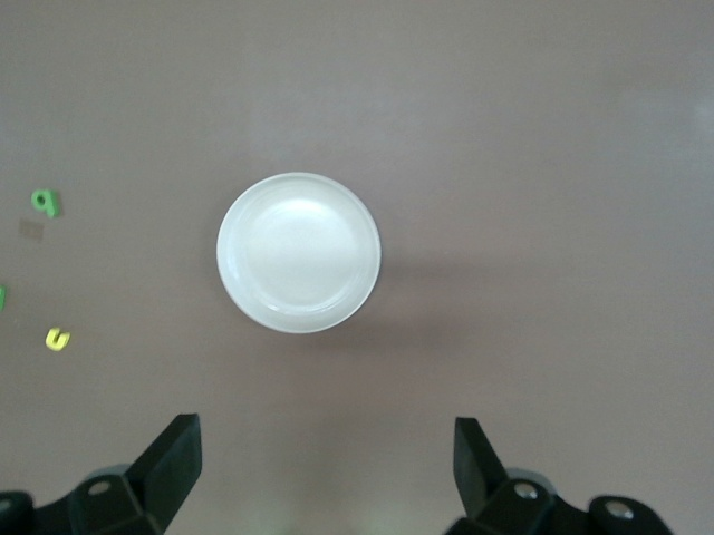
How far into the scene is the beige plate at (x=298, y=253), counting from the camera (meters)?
0.547

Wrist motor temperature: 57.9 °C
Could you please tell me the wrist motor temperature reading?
57.9 °C

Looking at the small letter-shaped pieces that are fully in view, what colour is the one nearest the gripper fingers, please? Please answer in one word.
Yellow

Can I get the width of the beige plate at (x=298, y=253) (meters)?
0.202

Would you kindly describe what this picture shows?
A white plate sits on a plain greyish surface with a few small green and yellow letter-shaped pieces off to the left and two black gripper fingers at the bottom edge.

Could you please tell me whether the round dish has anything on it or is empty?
It is empty

